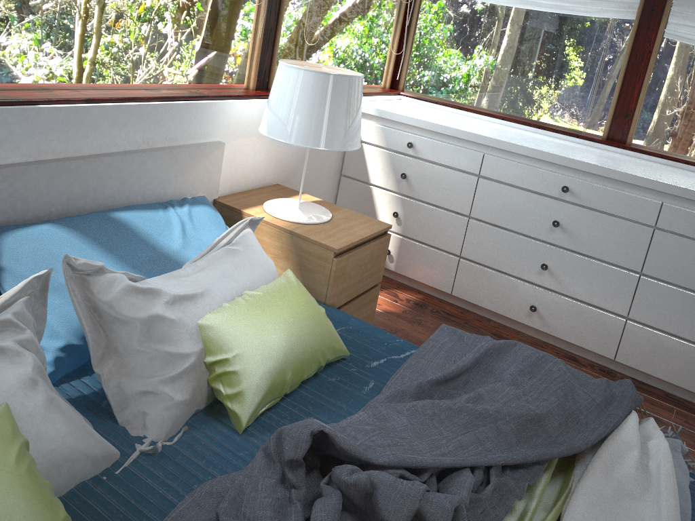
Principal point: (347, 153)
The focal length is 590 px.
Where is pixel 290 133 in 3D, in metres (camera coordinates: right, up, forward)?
(-0.21, 0.07, 2.14)

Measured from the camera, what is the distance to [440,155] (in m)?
2.94

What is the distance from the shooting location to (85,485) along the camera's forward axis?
1184 mm

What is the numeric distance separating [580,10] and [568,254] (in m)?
1.32

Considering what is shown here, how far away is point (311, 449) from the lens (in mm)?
1193

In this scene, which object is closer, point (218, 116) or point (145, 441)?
point (145, 441)

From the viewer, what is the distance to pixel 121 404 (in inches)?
53.9

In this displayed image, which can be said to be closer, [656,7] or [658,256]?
[658,256]

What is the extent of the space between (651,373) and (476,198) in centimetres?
105

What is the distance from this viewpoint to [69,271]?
1370 millimetres

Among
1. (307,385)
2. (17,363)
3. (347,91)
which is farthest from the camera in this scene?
(347,91)

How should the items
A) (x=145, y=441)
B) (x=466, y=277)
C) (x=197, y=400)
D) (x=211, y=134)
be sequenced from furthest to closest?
(x=466, y=277), (x=211, y=134), (x=197, y=400), (x=145, y=441)

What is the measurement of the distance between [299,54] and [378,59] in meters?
0.82

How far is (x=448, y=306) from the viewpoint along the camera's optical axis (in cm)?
298

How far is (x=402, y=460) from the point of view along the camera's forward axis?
1.16 m

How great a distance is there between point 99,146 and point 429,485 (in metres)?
1.36

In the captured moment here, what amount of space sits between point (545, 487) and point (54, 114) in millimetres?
1601

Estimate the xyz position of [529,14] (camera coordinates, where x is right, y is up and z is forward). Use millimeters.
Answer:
(1027, 784, 3351)

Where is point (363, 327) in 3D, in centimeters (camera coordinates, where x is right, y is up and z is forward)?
(5, -59, 200)

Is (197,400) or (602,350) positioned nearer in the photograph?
(197,400)

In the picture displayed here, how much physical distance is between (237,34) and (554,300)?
1852mm

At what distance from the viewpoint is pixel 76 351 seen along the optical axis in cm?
150

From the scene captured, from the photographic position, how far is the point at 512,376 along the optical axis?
1.62 metres
